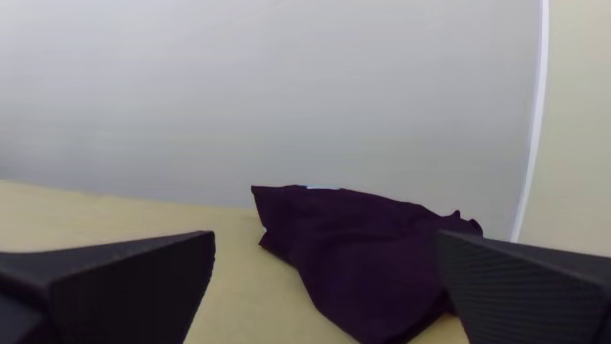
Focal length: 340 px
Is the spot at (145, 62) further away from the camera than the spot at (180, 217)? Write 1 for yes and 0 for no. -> 1
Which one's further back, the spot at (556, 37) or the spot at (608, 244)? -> The spot at (556, 37)
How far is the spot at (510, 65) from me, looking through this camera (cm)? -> Approx. 61 cm
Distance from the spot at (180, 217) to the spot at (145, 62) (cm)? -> Approx. 31 cm
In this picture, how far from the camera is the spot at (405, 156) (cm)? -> Approx. 65 cm
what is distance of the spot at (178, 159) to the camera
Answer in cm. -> Approx. 63 cm
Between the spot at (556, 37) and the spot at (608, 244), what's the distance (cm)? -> Approx. 44 cm
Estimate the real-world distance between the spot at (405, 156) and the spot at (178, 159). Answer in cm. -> Approx. 44 cm
